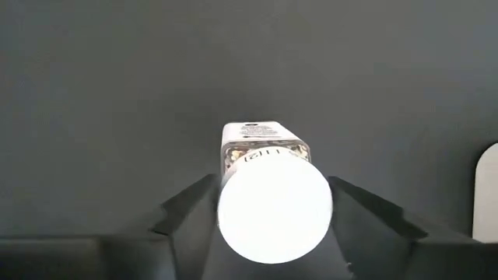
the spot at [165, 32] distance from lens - 17.6 cm
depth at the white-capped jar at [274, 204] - 9.2 cm
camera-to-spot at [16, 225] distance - 19.5 cm
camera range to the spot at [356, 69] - 19.4 cm
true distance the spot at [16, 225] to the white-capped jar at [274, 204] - 22.2 cm
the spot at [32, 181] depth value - 18.9 cm
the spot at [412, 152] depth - 21.2 cm
